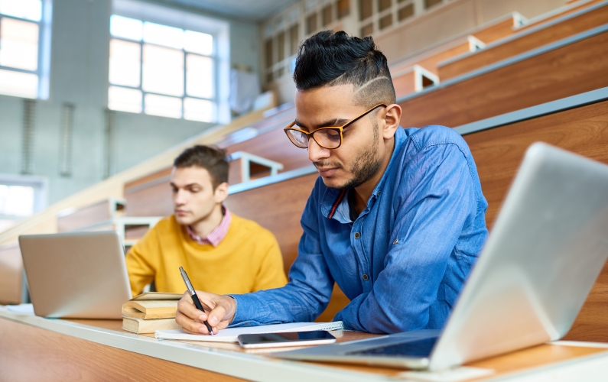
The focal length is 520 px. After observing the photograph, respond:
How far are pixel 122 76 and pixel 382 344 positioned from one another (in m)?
6.48

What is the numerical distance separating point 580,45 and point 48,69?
5.74m

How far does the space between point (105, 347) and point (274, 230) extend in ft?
3.17

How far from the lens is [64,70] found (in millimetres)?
5863

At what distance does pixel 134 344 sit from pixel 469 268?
0.52 meters

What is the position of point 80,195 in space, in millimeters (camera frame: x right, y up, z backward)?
(-1873, -42, -4371)

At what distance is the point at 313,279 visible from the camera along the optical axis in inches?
39.6

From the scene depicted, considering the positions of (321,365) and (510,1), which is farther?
(510,1)

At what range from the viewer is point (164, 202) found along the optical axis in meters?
2.66

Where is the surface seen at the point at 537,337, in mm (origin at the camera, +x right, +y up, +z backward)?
(249, -156, -556)

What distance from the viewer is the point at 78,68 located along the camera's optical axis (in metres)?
5.96

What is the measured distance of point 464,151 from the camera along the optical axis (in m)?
0.85

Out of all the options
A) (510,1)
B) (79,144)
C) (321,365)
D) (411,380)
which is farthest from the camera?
(79,144)

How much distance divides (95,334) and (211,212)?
0.94 metres

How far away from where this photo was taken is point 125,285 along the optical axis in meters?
1.04

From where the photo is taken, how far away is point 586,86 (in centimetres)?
139

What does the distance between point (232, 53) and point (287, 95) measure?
1.11m

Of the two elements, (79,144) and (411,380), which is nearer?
(411,380)

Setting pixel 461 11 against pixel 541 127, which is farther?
pixel 461 11

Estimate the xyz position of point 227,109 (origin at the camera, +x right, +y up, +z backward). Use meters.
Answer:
(-1.05, 1.11, -7.12)

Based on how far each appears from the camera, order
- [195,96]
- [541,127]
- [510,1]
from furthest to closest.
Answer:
[195,96] > [510,1] > [541,127]

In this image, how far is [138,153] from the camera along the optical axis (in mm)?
6246

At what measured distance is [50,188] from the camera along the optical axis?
560 cm
